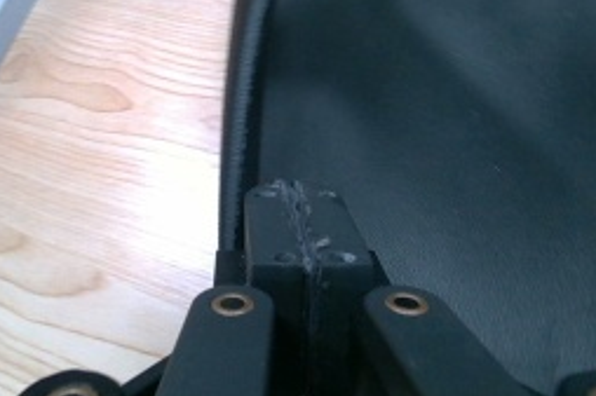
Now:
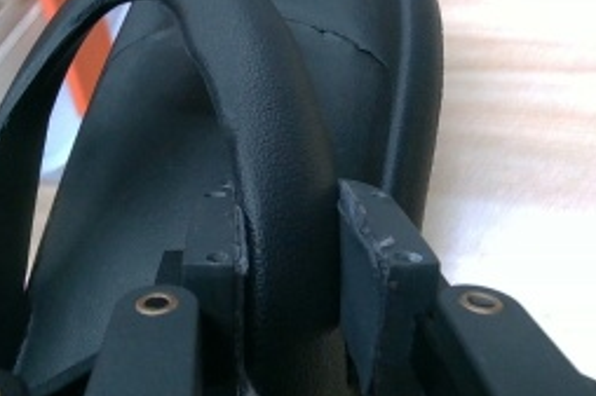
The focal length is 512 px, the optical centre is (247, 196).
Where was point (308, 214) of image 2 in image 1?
moved
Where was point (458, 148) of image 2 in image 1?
hidden
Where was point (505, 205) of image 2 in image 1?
out of view
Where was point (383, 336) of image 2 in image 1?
on the gripper
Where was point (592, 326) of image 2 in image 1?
out of view
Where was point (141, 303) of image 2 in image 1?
on the gripper
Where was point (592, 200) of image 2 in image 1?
out of view
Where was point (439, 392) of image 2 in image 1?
on the gripper
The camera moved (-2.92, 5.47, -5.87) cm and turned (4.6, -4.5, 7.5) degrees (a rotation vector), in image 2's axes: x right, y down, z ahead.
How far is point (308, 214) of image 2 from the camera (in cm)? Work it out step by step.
Match in image 1: it moved, so can't triangulate
Depth by eye ≈ 8.8 cm
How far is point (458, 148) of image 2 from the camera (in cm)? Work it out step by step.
Match in image 1: hidden, so can't triangulate
Depth by eye ≈ 18.9 cm
